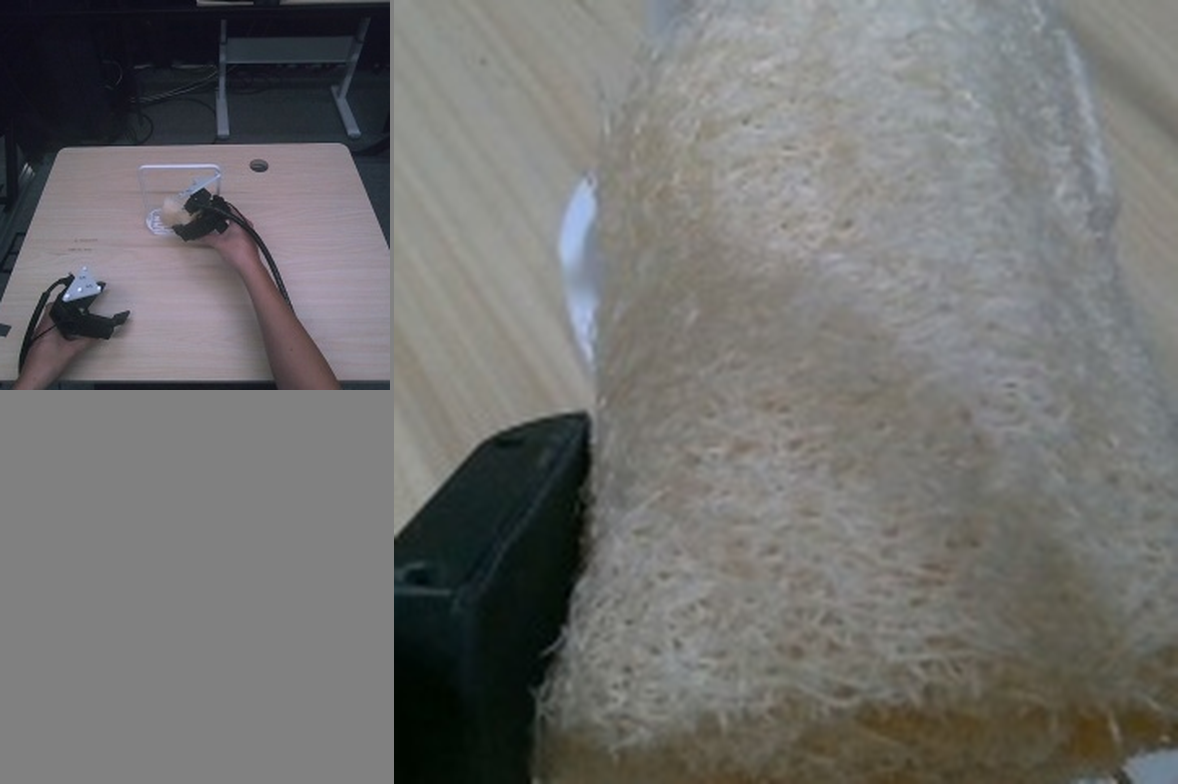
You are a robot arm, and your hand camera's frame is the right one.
**How distant is the cream loofah sponge near <886, 385> from pixel <431, 562> in meters? Just the number.**
0.036

**Out of pixel <512, 299> and the cream loofah sponge near <886, 385>, which one is the farther away?**
pixel <512, 299>

**From the camera, how far is pixel <925, 424> in meters? Just the number.**
0.068

**Find the real distance, not the image one, between pixel <654, 519> and pixel <447, 463>. Use meters. Just the number.**
0.096

